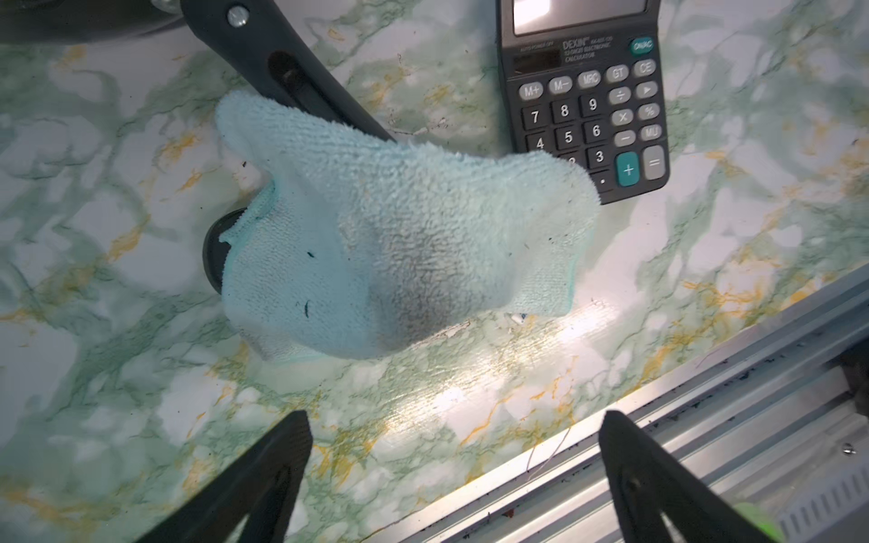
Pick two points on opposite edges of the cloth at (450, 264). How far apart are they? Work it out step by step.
Actual span ≈ 21.0 cm
Opposite edges: (237, 221), (572, 289)
Span in the image = √((572 − 237)² + (289 − 221)²) = 342 px
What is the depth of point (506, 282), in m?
0.103
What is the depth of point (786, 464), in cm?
25.7
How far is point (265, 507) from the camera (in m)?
0.076
